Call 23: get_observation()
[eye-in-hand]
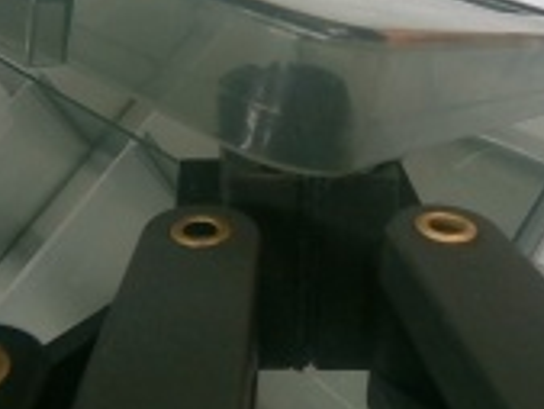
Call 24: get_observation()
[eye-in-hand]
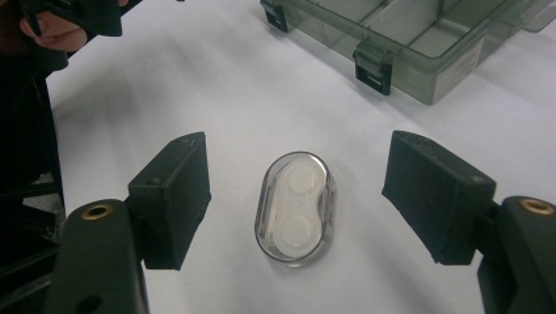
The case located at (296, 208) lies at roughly 6.0 inches from the camera.
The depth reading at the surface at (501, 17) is 5.5 inches.
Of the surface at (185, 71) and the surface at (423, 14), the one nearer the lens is the surface at (423, 14).
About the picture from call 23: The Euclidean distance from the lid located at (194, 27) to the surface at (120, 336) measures 1.5 inches.
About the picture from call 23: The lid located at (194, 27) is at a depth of 3.2 inches.
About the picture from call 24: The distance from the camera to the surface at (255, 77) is 9.5 inches.
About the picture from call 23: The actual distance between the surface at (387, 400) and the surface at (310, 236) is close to 0.8 inches.
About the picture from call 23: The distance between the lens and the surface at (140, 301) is 2.7 inches.
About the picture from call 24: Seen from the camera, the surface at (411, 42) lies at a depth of 7.8 inches.
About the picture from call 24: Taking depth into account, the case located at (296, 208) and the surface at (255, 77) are 5.2 inches apart.
